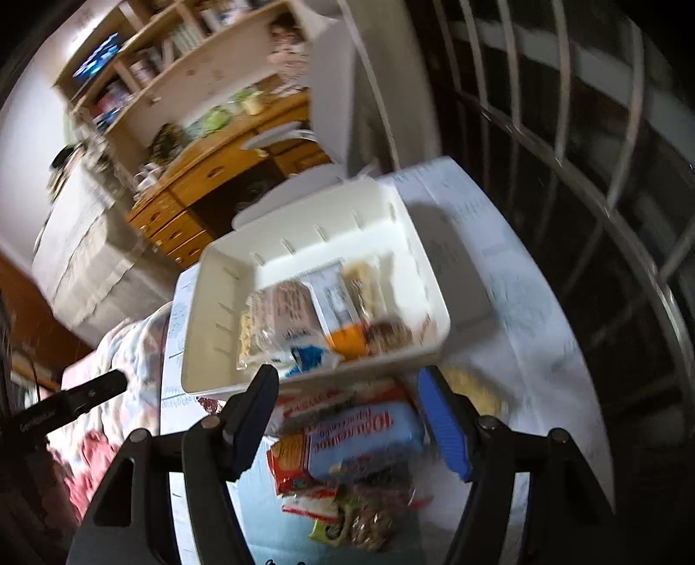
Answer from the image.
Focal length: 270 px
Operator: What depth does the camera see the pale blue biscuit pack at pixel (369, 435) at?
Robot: 8.2 in
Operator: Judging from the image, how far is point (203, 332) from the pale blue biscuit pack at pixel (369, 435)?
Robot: 10.7 in
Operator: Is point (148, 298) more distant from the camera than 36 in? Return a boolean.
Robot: true
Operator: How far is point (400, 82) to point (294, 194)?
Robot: 23.0 in
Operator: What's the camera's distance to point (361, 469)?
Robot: 8.1 in
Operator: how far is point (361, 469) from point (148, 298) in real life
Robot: 66.6 in
